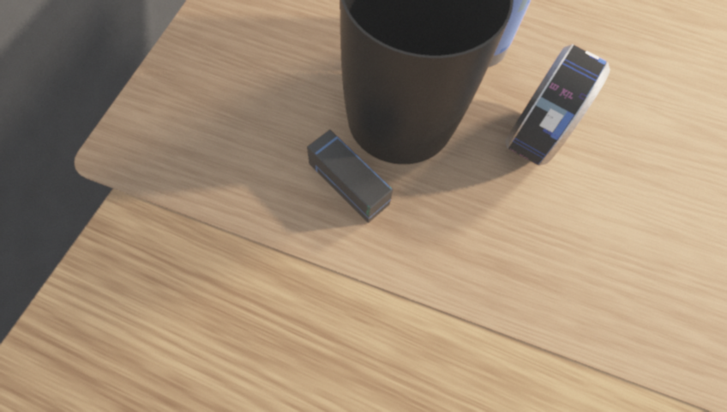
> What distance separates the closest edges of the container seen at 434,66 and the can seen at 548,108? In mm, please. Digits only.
34
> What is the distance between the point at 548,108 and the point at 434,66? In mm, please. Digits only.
101
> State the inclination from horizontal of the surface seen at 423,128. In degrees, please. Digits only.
87
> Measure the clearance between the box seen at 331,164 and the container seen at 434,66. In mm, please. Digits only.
15
